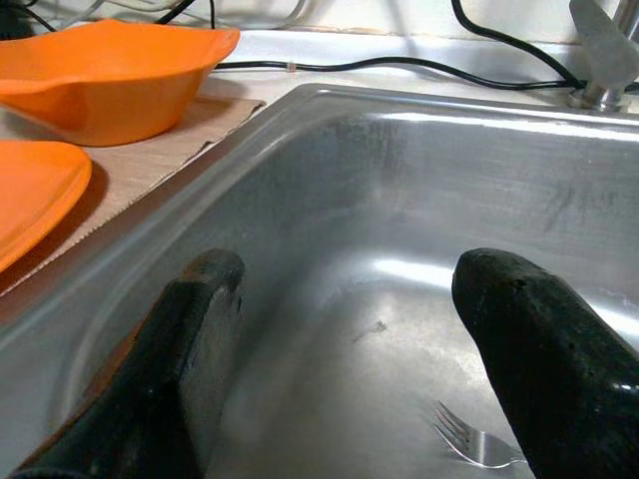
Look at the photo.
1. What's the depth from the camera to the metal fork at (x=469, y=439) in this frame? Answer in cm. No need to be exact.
About 29 cm
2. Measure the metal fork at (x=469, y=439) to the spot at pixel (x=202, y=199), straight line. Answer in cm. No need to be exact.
About 26 cm
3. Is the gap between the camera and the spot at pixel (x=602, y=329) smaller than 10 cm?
Yes
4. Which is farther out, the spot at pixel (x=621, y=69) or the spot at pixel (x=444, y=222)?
The spot at pixel (x=444, y=222)
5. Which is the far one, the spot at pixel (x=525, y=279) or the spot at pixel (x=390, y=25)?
The spot at pixel (x=390, y=25)
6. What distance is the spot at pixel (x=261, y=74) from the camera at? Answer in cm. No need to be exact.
About 43 cm
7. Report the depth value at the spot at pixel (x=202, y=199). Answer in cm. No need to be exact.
About 23 cm
